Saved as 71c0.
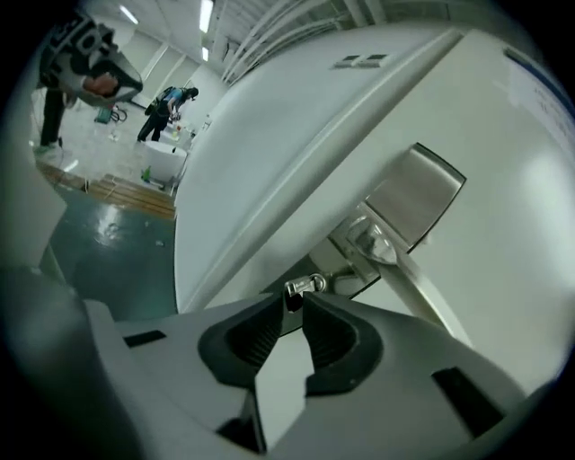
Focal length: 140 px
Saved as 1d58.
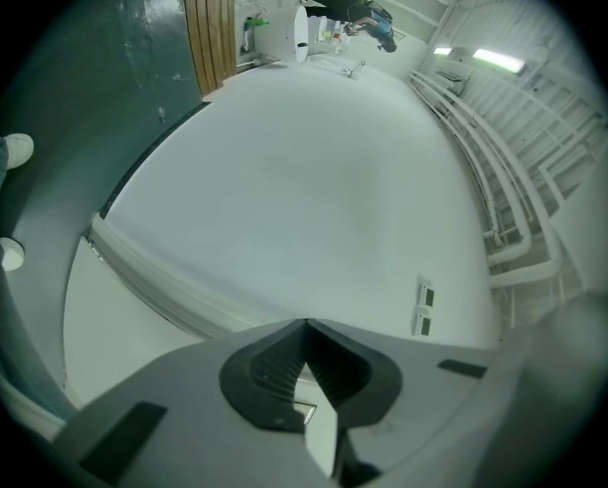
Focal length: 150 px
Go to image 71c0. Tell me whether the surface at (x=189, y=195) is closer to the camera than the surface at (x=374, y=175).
Nope.
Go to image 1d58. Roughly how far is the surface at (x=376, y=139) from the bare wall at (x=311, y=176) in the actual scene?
approx 62.8 centimetres
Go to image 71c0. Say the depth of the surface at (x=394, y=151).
It's 13.6 centimetres away.
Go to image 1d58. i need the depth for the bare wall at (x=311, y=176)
59.6 centimetres.
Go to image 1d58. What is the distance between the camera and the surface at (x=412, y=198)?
I'd estimate 67.4 centimetres.
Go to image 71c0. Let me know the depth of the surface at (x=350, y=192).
About 16.4 centimetres.
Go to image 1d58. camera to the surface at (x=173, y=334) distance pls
Roughly 29.7 centimetres from the viewpoint.
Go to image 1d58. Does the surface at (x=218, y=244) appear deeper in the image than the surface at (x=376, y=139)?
Nope.
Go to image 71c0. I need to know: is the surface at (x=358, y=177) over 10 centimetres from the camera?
Yep.
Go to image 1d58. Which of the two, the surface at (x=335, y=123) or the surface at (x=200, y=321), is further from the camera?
Farther: the surface at (x=335, y=123)
